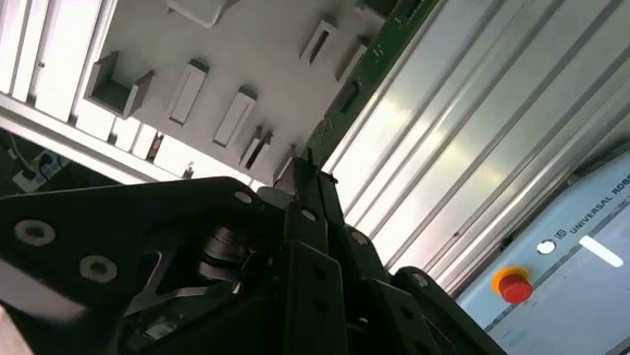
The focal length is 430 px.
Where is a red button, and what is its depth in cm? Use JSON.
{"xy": [515, 288], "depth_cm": 42.3}
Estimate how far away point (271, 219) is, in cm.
12.1
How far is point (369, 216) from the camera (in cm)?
44.9
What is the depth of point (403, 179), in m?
0.425
